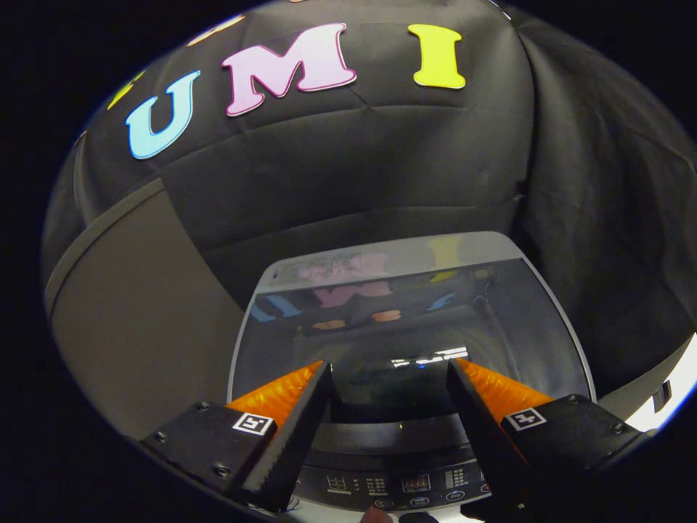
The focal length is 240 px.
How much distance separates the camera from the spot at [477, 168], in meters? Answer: 0.575 meters.
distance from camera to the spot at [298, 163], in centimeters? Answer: 56.9 centimeters.
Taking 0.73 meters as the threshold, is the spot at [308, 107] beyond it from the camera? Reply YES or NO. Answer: NO.
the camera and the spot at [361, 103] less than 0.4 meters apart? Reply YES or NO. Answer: NO.
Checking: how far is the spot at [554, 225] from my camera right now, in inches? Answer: 20.1 inches.
